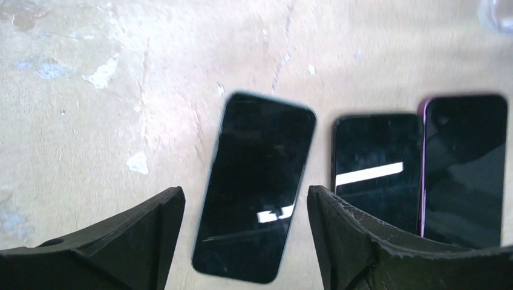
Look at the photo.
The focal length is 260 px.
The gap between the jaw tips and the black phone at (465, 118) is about 18.3 cm.
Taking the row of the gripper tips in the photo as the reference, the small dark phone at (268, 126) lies above it.
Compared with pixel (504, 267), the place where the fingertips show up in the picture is higher.
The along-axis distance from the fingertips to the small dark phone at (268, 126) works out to 6.5 cm.
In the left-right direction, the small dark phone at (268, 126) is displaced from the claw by 1.4 cm right.
